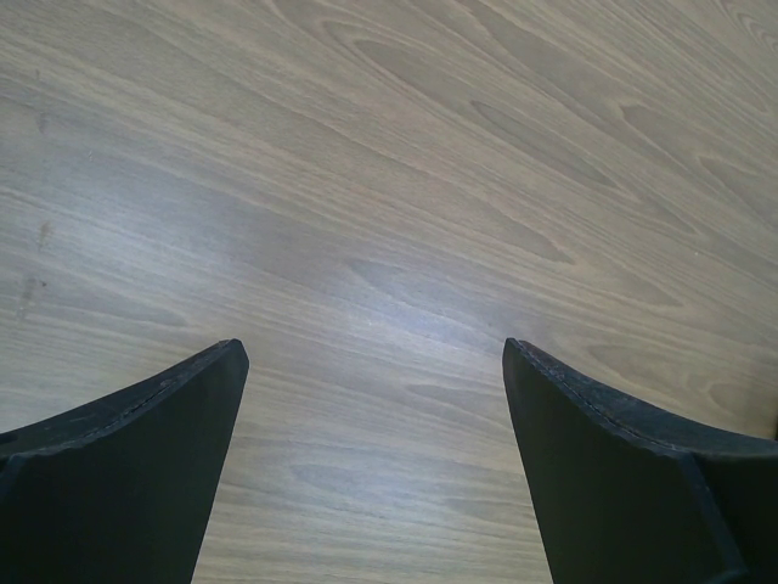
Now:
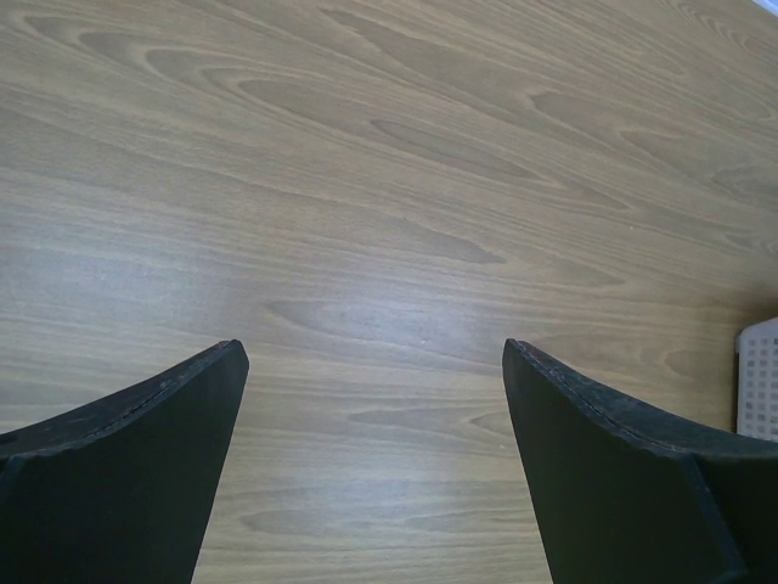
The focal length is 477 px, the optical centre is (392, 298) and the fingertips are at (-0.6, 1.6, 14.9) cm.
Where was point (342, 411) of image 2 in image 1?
[402, 380]
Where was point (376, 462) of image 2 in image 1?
[424, 437]
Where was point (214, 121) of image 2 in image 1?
[327, 72]
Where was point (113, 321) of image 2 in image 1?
[204, 249]
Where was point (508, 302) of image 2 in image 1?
[571, 303]
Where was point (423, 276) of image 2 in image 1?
[496, 262]
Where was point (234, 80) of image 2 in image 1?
[350, 37]
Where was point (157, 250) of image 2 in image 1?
[255, 187]
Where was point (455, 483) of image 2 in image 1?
[495, 472]
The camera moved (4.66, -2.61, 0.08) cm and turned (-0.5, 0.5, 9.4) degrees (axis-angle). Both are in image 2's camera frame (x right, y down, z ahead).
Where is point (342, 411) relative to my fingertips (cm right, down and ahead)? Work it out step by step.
In image 1: (402, 380)
Lens distortion: small
Without the rotation = (402, 380) rotated by (0.5, -0.5, -9.4) degrees = (411, 373)
Disparity in x = 411 - 342 = 69 px
Pixels from centre = 411 - 392 = 19 px
Depth = (focal length × move right - pixels from centre × move ahead) / disparity = (477 × 4.66 - 19 × 0.08) / 69 = (2222.82 - 1.52) / 69 = 2221.3 / 69 = 32.2 cm
Right of the camera = (x - centre x) × depth / focal length = (342 - 392) × 32.2 / 477 = -3.4 cm
Down from the camera = (y - centre y) × depth / focal length = (411 - 298) × 32.2 / 477 = 7.6 cm
Offset = (right, down, depth) - fingertips = (-3.4, 7.6, 32.2) - (-0.6, 1.6, 14.9) = (-2.8, 6.0, 17.3) cm
Would the fingertips close on that exact spot? no
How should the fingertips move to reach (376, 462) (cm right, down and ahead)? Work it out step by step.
In image 1: (424, 437)
Lens distortion: small
Without the rotation = (424, 437) rotated by (0.5, -0.5, -9.4) degrees = (442, 426)
Disparity in x = 442 - 376 = 66 px
Pixels from centre = 442 - 392 = 50 px
Depth = (focal length × move right - pixels from centre × move ahead) / disparity = (477 × 4.66 - 50 × 0.08) / 66 = (2222.82 - 4) / 66 = 2218.82 / 66 = 33.6 cm
Right of the camera = (x - centre x) × depth / focal length = (376 - 392) × 33.6 / 477 = -1.1 cm
Down from the camera = (y - centre y) × depth / focal length = (462 - 298) × 33.6 / 477 = 11.6 cm
Offset = (right, down, depth) - fingertips = (-1.1, 11.6, 33.6) - (-0.6, 1.6, 14.9) = (-0.5, 10.0, 18.7) cm
Would the fingertips close on that exact spot? no
